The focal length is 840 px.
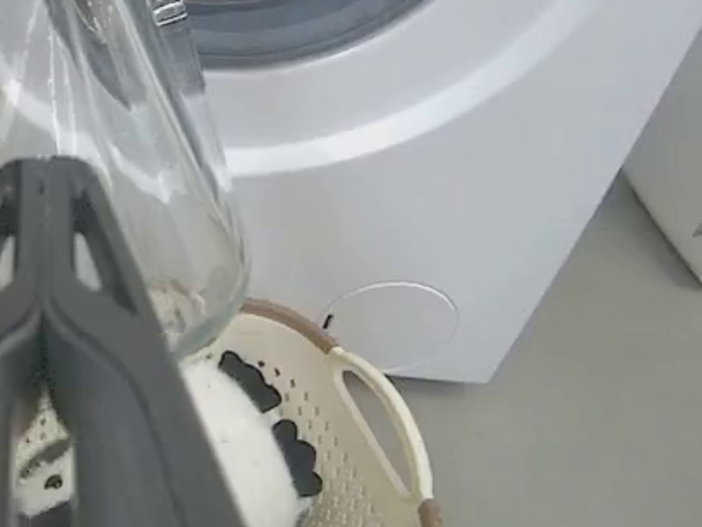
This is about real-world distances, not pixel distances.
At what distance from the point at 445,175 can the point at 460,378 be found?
240 mm

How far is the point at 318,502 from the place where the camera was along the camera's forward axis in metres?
0.628

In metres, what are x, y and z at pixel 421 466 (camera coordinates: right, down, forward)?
(0.037, 0.121, 0.568)

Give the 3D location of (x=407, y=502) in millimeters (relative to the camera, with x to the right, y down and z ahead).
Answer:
(29, 144, 573)

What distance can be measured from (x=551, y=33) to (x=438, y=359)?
0.315 m

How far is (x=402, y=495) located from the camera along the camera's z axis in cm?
57.7

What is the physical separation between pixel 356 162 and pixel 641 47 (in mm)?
192

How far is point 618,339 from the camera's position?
3.219 ft

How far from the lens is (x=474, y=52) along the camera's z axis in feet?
1.976

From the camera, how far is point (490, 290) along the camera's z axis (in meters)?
0.748

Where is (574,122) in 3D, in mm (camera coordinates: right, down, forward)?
(146, -98, 639)

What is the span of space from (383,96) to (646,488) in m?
0.435

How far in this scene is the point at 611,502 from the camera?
82.5cm

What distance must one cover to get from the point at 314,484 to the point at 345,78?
27.7 centimetres

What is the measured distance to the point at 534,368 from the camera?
915 mm

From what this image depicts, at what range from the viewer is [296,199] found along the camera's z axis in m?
0.641

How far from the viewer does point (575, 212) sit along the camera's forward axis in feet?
2.290
